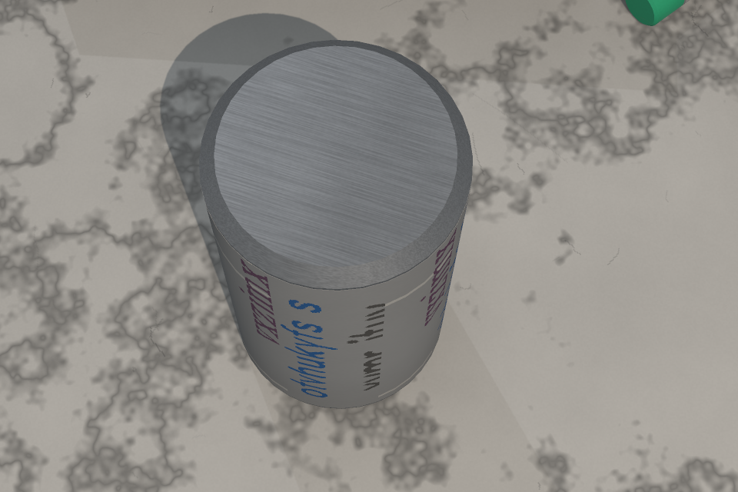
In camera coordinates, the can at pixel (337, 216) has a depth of 31 centimetres.
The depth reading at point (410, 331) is 36 centimetres.
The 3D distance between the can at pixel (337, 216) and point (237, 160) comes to 3 centimetres.
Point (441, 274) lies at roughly 33 centimetres from the camera.
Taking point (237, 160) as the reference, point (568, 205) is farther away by 13 centimetres.
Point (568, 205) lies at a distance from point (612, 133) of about 3 centimetres.
